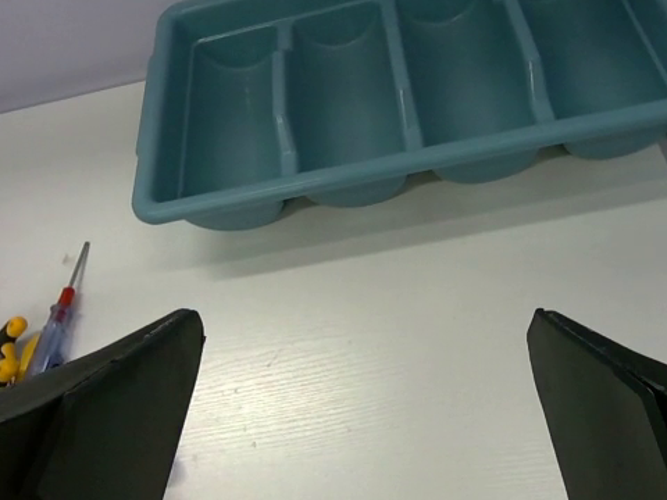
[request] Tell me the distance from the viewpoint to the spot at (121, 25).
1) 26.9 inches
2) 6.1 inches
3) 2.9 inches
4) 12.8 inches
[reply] 1
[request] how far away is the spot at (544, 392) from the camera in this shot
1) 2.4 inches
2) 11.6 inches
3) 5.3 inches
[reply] 3
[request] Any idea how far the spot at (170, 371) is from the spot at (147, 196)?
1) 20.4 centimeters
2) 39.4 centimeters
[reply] 2
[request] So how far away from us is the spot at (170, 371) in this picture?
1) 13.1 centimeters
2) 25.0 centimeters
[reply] 1
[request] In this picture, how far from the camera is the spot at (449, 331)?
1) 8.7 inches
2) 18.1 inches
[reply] 2
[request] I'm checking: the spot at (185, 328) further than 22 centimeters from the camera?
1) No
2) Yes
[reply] 1
